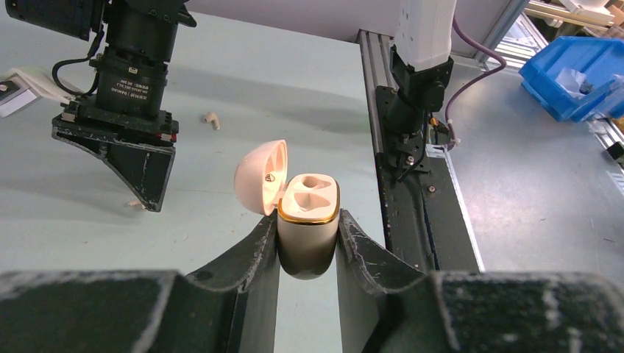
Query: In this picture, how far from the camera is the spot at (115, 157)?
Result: 304mm.
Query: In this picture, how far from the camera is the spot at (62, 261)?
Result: 321mm.
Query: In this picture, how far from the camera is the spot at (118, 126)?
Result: 296mm.
